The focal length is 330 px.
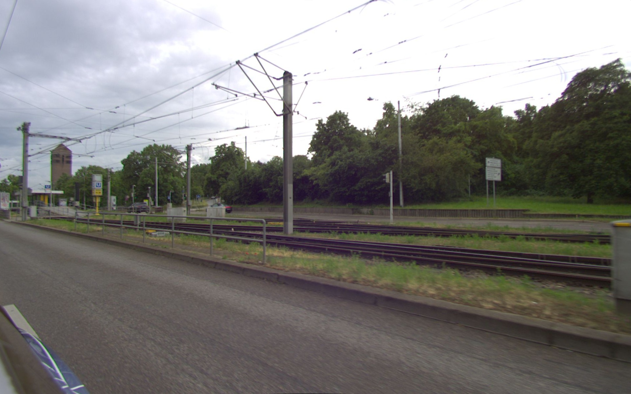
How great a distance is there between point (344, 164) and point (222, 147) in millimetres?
34835

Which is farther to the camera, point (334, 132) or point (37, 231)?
point (334, 132)

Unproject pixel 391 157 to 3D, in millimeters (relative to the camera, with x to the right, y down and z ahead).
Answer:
(7880, -3672, 32096)

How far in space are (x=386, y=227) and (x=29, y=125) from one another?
99.3ft

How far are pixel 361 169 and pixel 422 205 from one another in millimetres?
7032

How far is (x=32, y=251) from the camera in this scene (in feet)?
34.5

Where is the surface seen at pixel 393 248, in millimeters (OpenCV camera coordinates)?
(2481, 1518, 9787)

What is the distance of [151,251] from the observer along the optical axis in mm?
9326

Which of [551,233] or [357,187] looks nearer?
[551,233]

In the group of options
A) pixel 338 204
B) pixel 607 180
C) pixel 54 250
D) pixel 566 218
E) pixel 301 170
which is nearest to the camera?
pixel 54 250

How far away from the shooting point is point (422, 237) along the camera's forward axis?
45.5 ft

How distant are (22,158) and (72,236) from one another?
62.0 feet

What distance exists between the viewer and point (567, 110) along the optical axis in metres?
30.7

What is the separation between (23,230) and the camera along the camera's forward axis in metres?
20.3

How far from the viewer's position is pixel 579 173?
2687 cm

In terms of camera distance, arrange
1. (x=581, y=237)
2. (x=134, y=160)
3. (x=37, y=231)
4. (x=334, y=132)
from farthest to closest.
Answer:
(x=134, y=160)
(x=334, y=132)
(x=37, y=231)
(x=581, y=237)

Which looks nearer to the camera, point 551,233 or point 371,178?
point 551,233

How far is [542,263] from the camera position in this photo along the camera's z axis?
7056mm

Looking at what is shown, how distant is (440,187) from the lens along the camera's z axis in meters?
31.7

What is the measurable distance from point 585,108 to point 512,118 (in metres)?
31.6

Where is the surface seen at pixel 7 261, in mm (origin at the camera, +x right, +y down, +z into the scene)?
(-8013, 1694, 8661)

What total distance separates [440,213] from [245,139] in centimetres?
3103

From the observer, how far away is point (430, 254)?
29.7 feet
